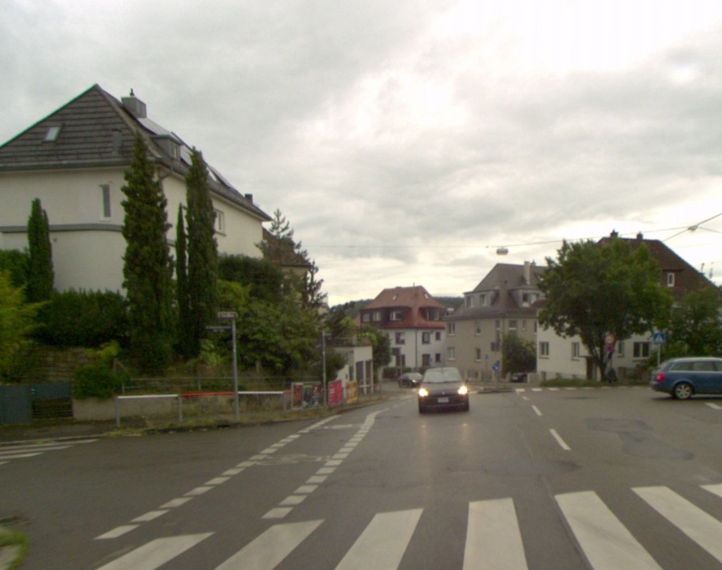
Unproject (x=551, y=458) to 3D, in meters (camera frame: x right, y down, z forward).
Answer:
(3.30, 2.96, 9.29)

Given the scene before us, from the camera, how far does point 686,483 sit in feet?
23.6

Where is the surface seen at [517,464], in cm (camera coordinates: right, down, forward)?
(258, 291, 888)

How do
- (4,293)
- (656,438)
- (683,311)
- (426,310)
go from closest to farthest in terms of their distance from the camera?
(656,438), (4,293), (683,311), (426,310)

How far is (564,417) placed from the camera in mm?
14802

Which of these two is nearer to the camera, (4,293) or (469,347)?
(4,293)

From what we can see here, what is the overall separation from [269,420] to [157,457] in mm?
5970

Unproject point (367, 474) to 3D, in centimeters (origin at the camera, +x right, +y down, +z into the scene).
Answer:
(12, 307, 909)

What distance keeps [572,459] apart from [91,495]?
7.66m

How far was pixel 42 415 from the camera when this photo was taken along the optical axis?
18.0 m

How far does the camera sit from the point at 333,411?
2080cm

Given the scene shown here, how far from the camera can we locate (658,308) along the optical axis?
3480 cm

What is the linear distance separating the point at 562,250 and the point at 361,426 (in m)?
29.3

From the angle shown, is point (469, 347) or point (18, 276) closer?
point (18, 276)

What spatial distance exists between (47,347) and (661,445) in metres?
18.2

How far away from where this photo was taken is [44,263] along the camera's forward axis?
20.1 metres

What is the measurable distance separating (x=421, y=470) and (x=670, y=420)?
8194 mm

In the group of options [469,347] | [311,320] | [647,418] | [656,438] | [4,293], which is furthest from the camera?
[469,347]

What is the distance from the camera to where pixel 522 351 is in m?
57.4

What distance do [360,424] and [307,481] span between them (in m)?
7.61

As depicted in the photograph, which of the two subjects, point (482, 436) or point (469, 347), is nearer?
point (482, 436)

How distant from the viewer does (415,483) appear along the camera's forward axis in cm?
825

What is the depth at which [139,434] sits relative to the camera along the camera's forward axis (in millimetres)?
15977
